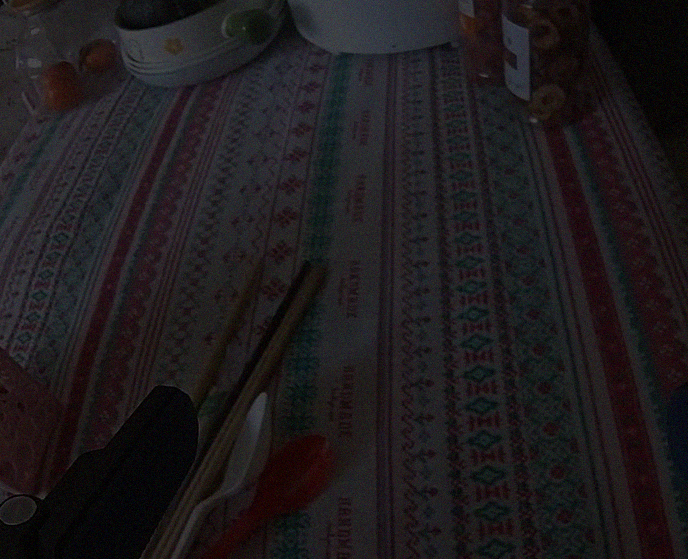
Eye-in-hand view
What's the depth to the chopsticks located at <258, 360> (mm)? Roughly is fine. 309 millimeters
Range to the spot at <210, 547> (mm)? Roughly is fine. 251 millimeters
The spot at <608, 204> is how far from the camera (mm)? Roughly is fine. 316 millimeters
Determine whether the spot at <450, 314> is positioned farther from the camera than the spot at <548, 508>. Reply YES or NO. YES
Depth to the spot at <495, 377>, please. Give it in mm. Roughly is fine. 272 millimeters
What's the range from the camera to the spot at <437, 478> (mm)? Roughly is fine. 249 millimeters
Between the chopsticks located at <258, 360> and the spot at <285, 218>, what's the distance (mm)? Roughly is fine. 107 millimeters
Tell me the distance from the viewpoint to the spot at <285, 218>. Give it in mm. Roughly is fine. 373 millimeters
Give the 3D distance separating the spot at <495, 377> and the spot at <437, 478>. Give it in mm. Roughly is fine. 59 millimeters
